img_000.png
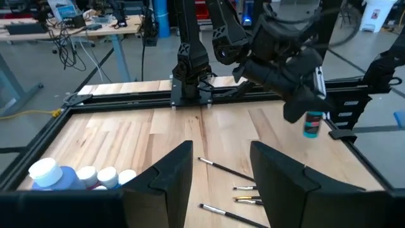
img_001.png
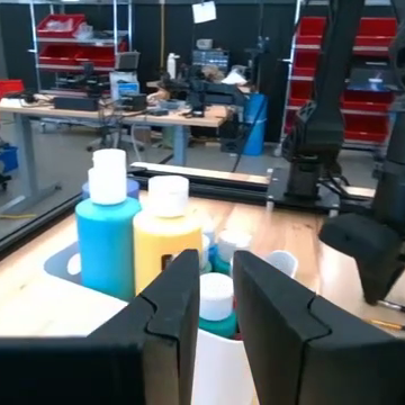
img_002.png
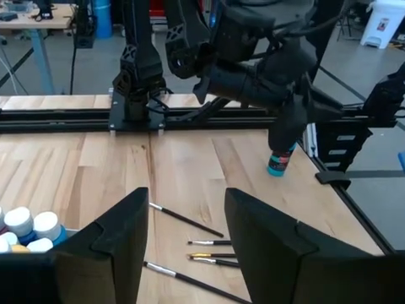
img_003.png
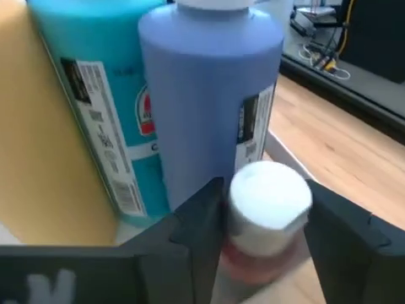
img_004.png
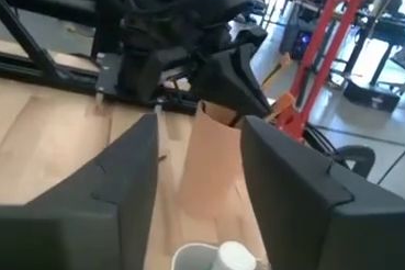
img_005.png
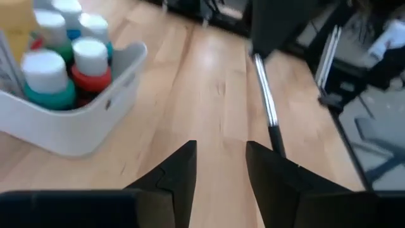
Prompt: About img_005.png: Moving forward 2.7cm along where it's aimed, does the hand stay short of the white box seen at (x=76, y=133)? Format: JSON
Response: {"result": true}

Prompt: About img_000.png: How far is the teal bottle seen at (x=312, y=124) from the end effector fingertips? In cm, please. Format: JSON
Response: {"result_cm": 40.9}

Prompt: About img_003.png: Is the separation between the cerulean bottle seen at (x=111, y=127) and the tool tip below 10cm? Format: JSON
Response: {"result": true}

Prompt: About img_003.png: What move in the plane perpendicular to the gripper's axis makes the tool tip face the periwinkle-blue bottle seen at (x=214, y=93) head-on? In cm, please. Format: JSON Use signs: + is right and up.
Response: {"right_cm": -1.9, "up_cm": 4.4}

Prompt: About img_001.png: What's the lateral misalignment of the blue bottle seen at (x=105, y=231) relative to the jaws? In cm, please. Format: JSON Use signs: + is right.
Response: {"right_cm": -6.6}

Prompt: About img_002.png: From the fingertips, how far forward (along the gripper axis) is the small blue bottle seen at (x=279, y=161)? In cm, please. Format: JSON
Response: {"result_cm": 36.9}

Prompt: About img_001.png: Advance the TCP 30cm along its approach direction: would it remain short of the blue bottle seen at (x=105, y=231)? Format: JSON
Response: {"result": false}

